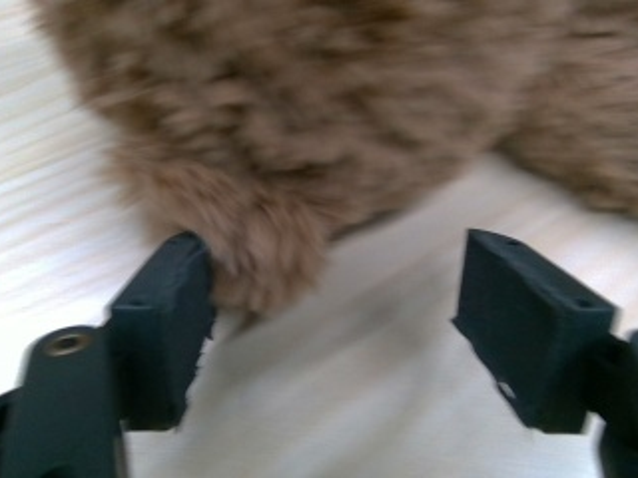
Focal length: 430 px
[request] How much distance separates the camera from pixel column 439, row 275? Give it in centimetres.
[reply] 13.2 centimetres.
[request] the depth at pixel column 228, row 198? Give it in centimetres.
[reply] 8.9 centimetres.
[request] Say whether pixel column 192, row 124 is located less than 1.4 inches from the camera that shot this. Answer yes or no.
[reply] No.
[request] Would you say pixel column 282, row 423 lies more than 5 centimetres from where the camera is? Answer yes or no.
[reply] Yes.
